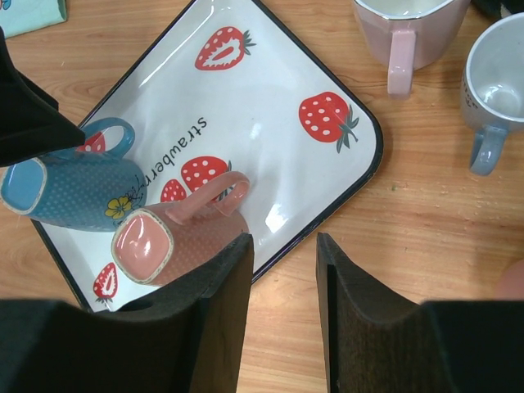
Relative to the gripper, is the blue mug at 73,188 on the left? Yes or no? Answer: yes
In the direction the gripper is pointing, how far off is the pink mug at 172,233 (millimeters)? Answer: approx. 59 mm
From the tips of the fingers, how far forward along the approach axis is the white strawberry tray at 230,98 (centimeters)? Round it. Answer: approx. 23 cm
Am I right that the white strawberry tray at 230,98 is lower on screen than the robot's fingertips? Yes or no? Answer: no
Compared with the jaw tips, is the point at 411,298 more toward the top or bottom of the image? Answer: bottom
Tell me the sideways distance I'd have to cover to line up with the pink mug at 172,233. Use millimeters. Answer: 84 mm left
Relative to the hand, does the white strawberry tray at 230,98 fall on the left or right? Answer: left
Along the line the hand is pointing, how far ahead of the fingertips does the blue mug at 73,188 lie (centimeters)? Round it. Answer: approx. 12 cm
